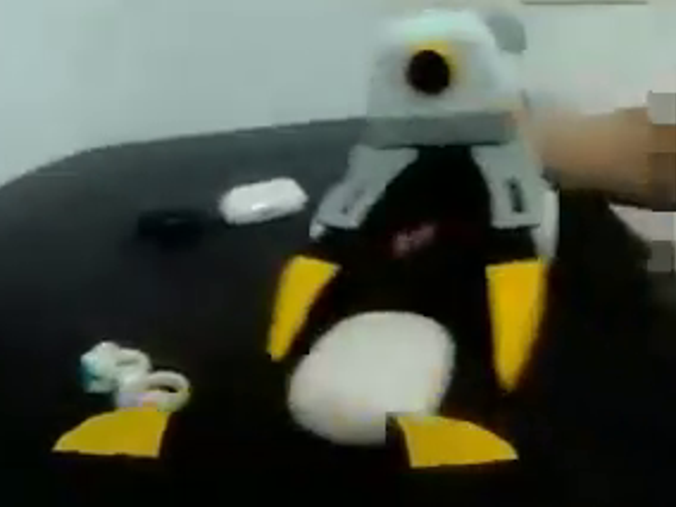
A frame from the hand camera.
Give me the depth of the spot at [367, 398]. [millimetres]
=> About 141 millimeters.
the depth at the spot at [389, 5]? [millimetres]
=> About 646 millimeters.
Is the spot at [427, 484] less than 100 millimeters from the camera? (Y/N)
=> Y.
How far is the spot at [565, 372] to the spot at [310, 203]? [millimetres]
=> About 249 millimeters.
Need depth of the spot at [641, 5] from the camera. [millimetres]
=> About 626 millimeters.
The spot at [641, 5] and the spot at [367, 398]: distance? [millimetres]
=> About 801 millimeters.
